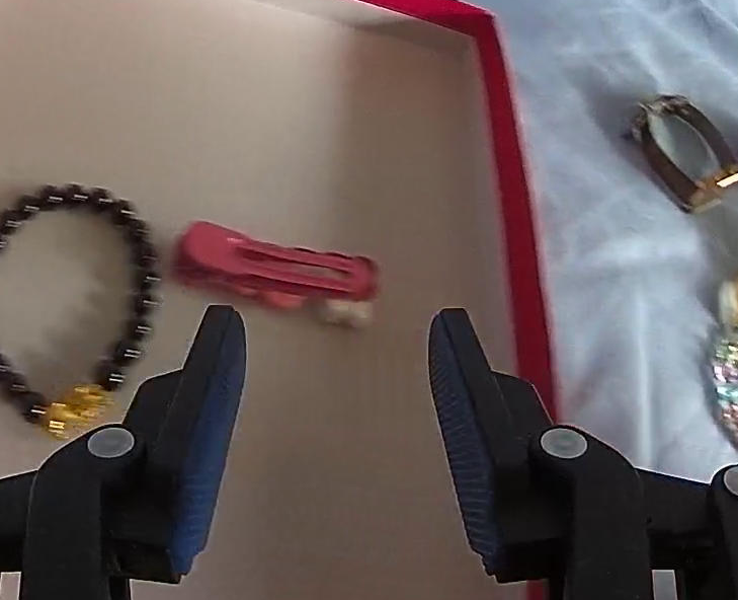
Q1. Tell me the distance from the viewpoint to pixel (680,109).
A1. 11.3 in

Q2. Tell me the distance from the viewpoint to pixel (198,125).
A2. 7.8 in

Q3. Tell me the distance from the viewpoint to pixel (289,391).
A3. 6.8 in

